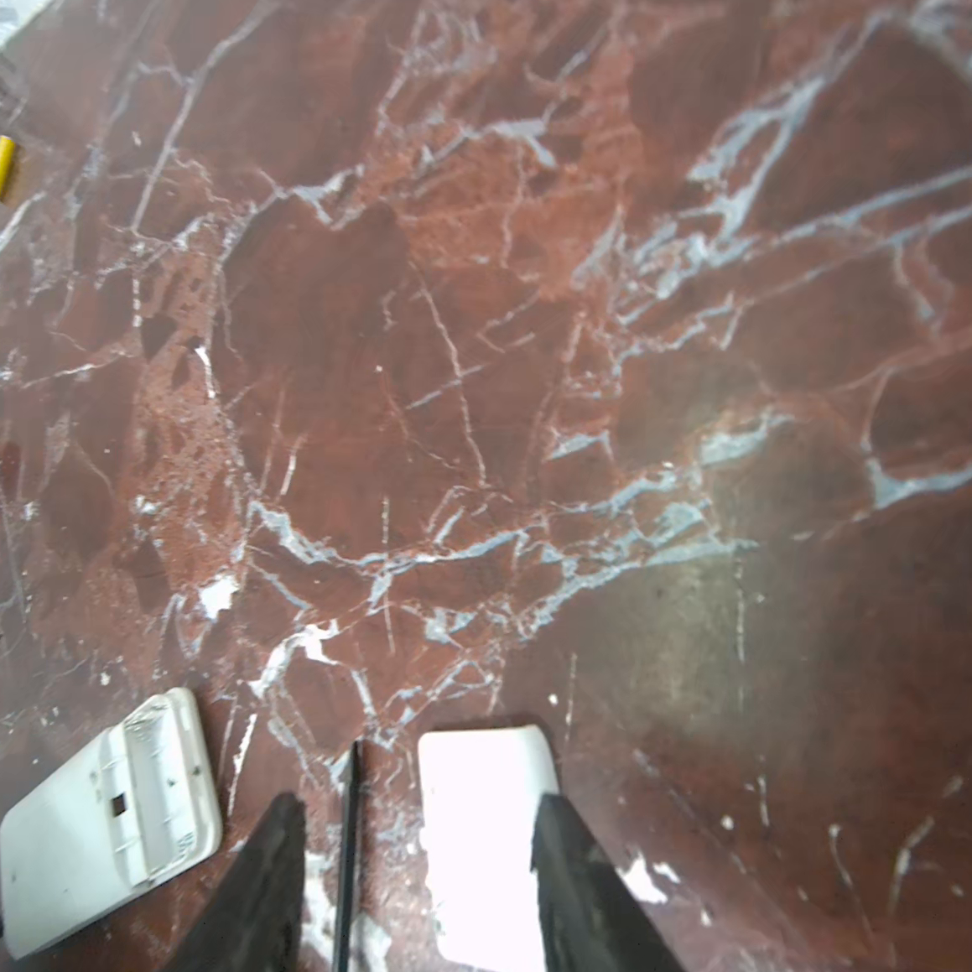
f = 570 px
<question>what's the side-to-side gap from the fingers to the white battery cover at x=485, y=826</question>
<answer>0.8 in to the right</answer>
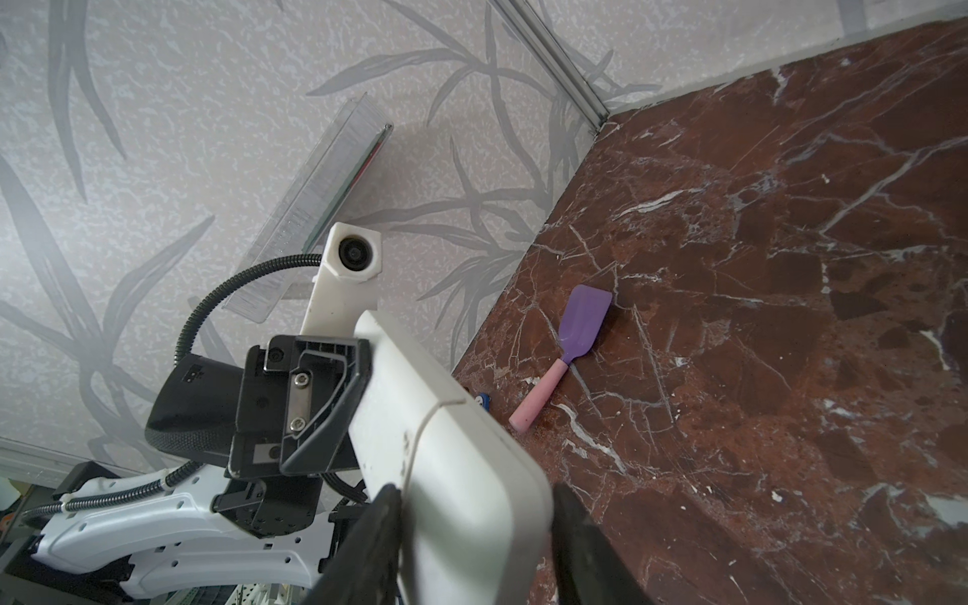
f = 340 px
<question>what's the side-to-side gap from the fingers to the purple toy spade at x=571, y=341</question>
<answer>5.4 in to the right</answer>
